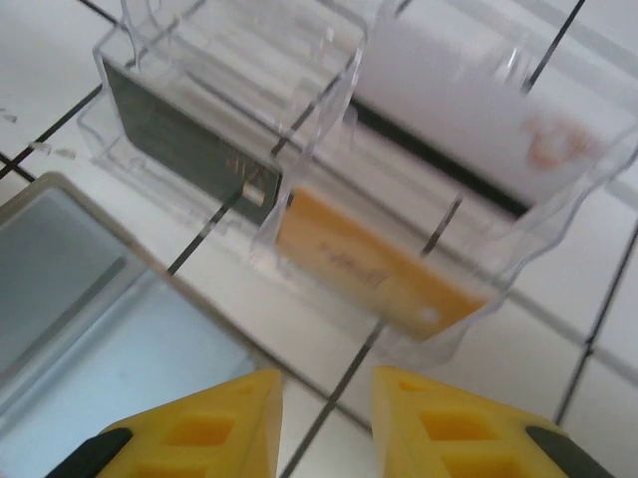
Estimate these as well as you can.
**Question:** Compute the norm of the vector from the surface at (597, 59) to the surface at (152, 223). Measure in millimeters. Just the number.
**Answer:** 309

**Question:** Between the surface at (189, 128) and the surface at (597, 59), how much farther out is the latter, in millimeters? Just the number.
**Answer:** 105

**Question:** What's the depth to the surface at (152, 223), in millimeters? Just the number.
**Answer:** 198

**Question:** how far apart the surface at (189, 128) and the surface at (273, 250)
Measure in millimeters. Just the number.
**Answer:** 70

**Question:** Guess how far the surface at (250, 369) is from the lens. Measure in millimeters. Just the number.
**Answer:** 174

